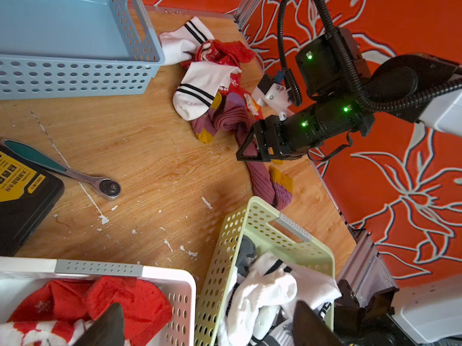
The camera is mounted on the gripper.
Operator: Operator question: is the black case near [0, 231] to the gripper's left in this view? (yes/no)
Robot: Yes.
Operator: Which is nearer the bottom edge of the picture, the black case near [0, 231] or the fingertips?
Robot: The fingertips.
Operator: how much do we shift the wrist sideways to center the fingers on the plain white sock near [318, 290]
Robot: 16.8 cm right.
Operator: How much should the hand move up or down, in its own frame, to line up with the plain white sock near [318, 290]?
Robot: 19.2 cm down.
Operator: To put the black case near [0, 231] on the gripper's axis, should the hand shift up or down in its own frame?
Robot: Down.
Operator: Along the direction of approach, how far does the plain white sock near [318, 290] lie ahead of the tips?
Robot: Roughly 16.9 cm.
